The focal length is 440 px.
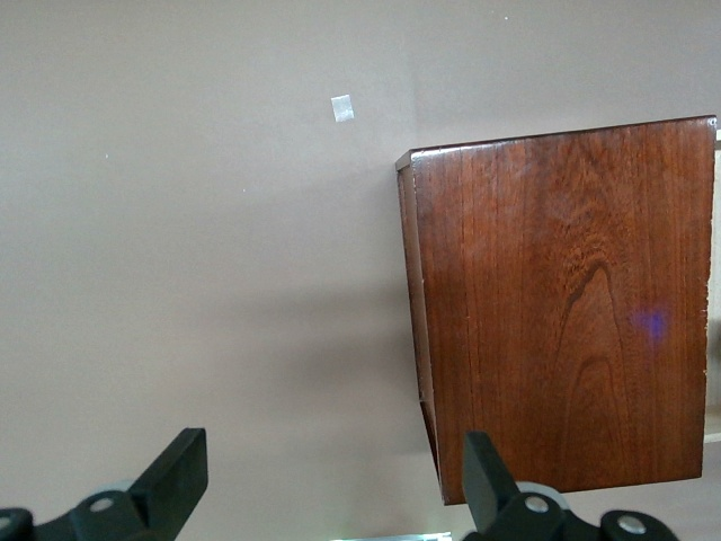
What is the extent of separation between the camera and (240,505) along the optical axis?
2.173 feet

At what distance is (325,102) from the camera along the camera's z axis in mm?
550

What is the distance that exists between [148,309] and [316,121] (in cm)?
34.4

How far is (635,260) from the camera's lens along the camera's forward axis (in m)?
0.380

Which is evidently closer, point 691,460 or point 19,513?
point 19,513

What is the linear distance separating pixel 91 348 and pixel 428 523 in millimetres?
563

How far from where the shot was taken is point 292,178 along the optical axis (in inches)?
22.39

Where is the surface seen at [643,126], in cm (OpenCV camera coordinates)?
(23.2, -12.3, 35.9)

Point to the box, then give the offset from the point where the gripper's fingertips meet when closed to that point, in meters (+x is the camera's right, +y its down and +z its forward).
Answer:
(562,304), offset (0.187, -0.036, 0.223)

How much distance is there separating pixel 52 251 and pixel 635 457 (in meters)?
0.735

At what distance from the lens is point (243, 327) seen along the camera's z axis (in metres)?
0.607

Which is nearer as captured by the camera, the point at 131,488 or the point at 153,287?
the point at 131,488

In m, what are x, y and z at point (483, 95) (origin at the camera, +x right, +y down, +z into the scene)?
(0.152, -0.228, 0.550)

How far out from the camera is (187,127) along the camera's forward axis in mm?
555

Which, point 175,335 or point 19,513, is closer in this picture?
point 19,513

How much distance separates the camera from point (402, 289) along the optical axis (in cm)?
59.8

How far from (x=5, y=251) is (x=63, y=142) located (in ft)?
0.567

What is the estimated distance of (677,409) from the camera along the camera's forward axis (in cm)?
40.9
